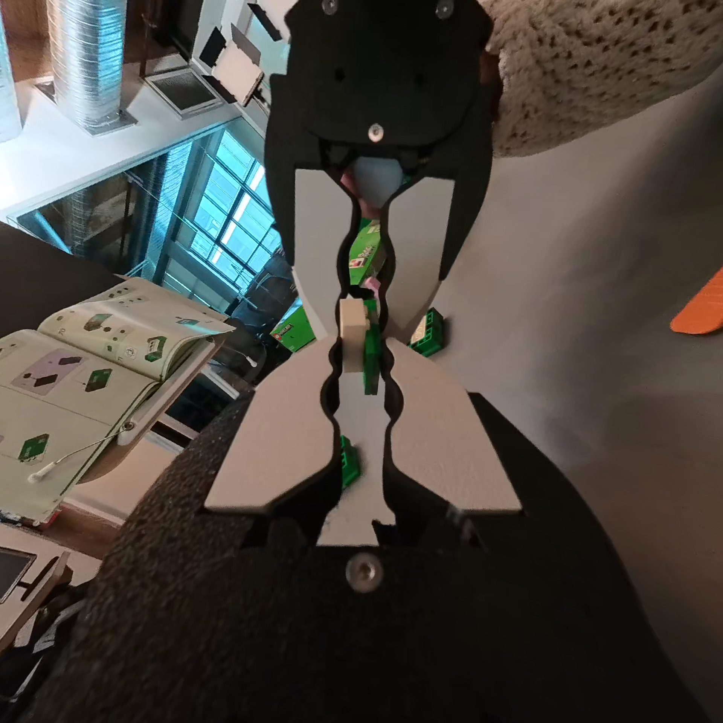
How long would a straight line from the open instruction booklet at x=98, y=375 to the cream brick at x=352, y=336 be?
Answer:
Looks like 43 centimeters.
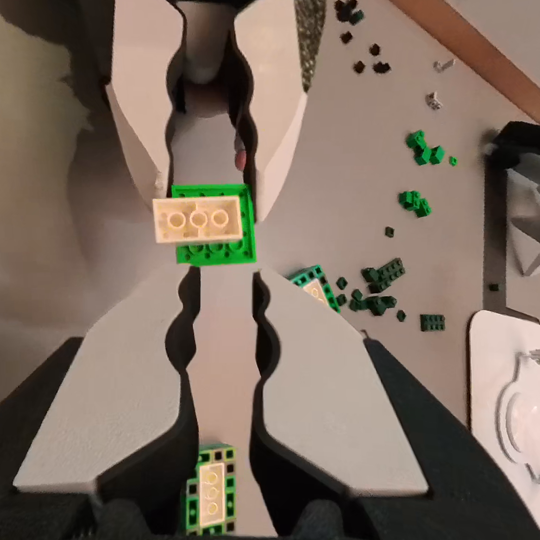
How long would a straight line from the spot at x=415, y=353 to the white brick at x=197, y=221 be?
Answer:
Looks like 29 centimeters.
